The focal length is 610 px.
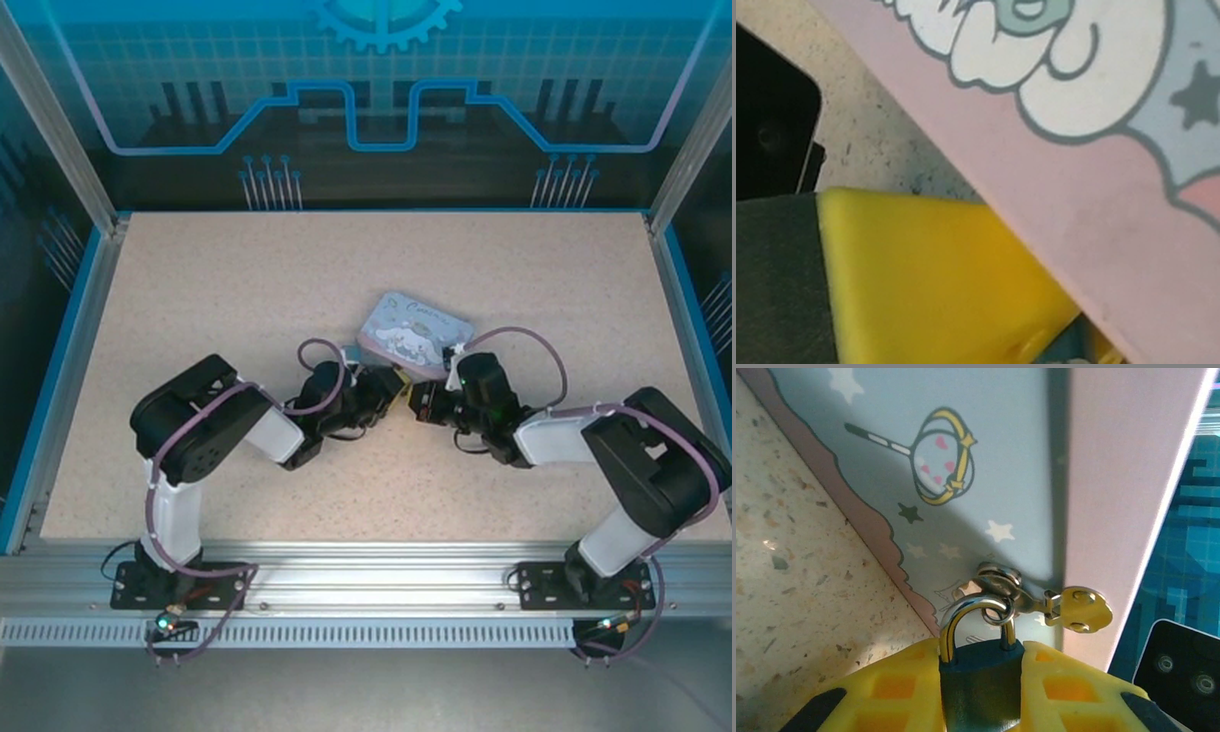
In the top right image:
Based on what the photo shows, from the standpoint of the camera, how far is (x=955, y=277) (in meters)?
0.08

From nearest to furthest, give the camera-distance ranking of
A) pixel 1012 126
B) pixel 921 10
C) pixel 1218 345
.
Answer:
pixel 1218 345, pixel 1012 126, pixel 921 10

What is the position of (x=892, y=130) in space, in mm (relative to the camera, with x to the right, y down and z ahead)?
(-33, -20, 253)

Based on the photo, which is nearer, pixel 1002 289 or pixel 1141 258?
pixel 1141 258

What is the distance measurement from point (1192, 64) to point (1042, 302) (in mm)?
43

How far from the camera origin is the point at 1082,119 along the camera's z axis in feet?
0.20

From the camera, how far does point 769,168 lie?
0.16 metres

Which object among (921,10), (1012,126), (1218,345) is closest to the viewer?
(1218,345)

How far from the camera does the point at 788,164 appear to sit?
0.17 m

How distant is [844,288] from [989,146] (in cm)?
2.6

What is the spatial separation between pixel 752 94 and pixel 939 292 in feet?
0.31

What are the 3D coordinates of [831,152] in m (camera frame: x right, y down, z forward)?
(-0.066, -0.013, 0.294)

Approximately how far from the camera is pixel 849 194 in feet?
0.29

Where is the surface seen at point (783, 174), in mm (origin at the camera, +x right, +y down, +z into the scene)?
(-48, -2, 163)

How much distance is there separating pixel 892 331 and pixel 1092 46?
42 millimetres

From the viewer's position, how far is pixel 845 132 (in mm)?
287

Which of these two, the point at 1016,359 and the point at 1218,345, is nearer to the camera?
the point at 1218,345

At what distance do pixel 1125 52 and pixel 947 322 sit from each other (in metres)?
0.04

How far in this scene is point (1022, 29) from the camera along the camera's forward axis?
72 millimetres

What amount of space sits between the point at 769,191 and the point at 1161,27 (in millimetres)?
124

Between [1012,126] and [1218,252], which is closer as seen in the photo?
[1218,252]

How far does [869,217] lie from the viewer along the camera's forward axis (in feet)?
0.28

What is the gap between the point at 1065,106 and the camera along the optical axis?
6.4cm
